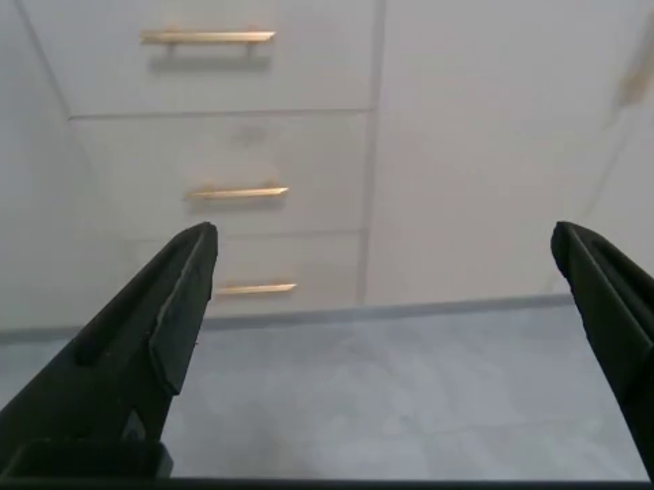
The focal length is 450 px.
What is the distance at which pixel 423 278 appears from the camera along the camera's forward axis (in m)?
0.99

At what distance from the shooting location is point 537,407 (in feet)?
3.23

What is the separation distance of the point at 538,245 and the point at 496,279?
0.13m

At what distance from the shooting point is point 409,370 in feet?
3.38

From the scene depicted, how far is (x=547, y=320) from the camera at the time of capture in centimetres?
108.9

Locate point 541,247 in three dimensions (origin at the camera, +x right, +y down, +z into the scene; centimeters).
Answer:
(46.9, 0.5, 94.4)

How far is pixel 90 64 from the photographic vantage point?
0.59 meters

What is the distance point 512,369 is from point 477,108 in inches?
25.58

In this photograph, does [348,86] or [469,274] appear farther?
[469,274]

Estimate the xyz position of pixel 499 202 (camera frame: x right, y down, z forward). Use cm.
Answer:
(33.6, -8.3, 84.8)

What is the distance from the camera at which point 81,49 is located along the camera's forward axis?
1.899ft

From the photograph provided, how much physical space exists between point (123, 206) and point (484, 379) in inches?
33.18

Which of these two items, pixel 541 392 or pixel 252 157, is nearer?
pixel 252 157

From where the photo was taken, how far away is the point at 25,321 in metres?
0.97

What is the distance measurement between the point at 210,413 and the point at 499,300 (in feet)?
2.42

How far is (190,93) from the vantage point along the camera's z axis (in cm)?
63.1

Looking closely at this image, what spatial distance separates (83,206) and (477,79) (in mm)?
663

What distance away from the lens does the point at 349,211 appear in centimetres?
82.2

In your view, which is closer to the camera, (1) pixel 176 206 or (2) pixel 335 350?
(1) pixel 176 206

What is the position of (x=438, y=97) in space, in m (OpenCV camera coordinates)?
(0.171, -0.227, 0.676)

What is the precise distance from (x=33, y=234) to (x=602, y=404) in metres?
1.22
